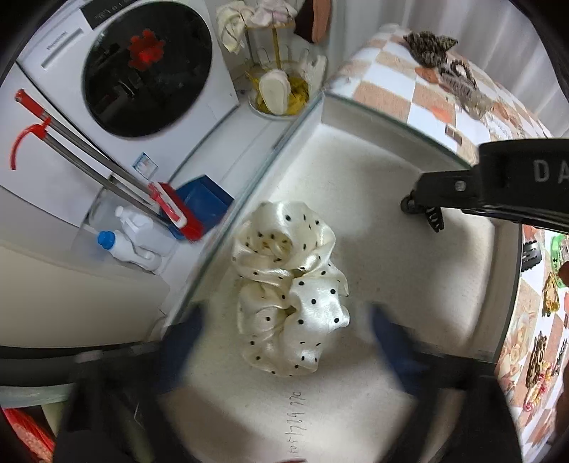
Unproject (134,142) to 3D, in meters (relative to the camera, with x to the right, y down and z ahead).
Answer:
(-0.510, -0.335, 0.546)

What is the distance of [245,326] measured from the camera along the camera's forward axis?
4.43 inches

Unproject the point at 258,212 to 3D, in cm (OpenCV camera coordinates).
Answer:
(-1.3, -1.3, 9.5)

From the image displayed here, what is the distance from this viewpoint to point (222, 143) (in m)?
0.869

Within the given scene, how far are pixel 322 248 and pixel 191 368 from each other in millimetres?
126

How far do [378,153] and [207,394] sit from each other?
23.3cm

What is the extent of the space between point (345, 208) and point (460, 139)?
18.2 cm

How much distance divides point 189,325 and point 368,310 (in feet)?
0.354

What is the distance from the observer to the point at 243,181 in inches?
32.16

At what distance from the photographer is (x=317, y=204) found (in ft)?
0.507

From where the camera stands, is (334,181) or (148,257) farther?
(148,257)

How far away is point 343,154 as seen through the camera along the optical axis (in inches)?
6.49

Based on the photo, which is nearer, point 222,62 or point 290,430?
point 290,430

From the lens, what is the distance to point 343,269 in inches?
5.54

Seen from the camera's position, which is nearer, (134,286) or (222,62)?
(134,286)

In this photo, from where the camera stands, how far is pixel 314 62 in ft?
2.245

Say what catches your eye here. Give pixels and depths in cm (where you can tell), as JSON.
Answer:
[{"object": "clip", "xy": [431, 213], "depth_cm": 13.4}, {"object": "shallow white glass-edged tray", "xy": [408, 270]}]

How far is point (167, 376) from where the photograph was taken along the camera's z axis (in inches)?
2.72
